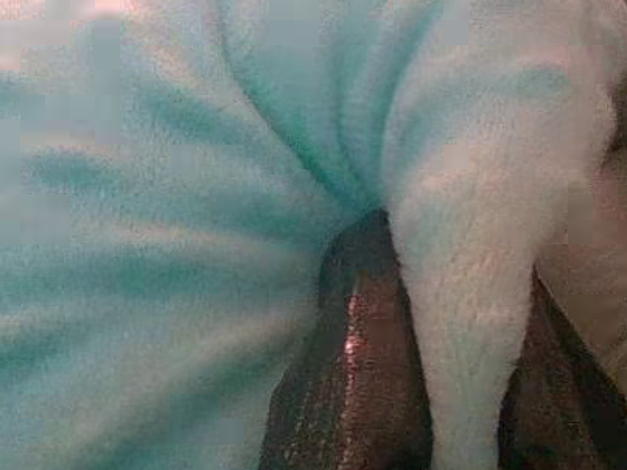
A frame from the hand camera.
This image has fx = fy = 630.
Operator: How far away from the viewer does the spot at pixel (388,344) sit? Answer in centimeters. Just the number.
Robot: 6.4
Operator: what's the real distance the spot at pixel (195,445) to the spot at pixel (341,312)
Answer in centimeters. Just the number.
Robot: 2.7
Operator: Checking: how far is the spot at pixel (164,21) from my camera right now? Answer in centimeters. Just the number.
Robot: 11.5
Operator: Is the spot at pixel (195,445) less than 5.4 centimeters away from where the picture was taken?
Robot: no
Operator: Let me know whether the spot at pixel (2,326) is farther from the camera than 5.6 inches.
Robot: no
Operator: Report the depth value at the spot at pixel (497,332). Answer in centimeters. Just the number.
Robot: 6.2
